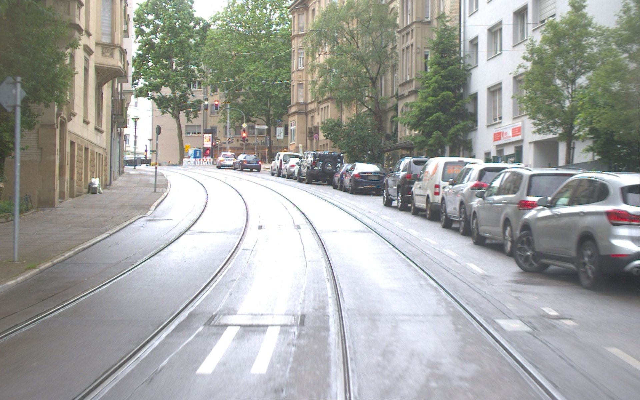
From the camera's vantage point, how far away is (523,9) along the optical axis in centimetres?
5147

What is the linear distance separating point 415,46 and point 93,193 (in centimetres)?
3185

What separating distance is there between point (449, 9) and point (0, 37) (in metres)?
43.0

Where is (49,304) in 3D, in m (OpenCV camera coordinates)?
(-3.10, 1.24, 13.22)

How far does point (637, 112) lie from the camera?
25531 mm

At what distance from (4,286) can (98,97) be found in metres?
32.8

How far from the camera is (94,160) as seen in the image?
4483cm

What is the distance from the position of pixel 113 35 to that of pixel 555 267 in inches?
1369

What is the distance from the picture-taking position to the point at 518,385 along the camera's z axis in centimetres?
833

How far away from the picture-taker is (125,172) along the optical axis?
62.5 metres

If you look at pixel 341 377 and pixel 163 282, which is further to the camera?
pixel 163 282

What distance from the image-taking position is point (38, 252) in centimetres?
1988

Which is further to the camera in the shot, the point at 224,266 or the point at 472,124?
the point at 472,124

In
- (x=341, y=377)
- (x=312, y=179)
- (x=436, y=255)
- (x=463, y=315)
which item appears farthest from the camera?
(x=312, y=179)

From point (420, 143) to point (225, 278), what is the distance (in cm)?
5120

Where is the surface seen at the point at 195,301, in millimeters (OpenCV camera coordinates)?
(-1458, 1247, 13620)

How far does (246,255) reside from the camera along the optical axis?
20.2 m

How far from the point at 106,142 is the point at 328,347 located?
40525mm

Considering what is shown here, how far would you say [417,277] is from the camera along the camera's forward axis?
16365 mm

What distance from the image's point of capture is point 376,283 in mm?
15737

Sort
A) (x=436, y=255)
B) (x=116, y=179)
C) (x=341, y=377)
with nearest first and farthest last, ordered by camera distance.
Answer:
1. (x=341, y=377)
2. (x=436, y=255)
3. (x=116, y=179)

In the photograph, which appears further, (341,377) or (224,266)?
(224,266)

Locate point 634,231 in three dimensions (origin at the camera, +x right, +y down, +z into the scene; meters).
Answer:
(4.07, 0.45, 14.65)
